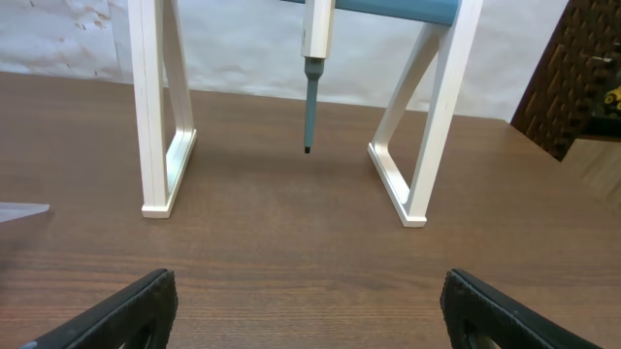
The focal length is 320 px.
Of the spot at pixel (529, 305) and the spot at pixel (322, 27), the one in front from the camera's view is the spot at pixel (322, 27).
The spot at pixel (194, 242) sits 30.9 cm from the camera.
From the lens, the spot at pixel (280, 229) is about 34.0 cm away.
Comparing the spot at pixel (443, 93) and the spot at pixel (558, 236), the smaller distance from the camera belongs to the spot at pixel (443, 93).
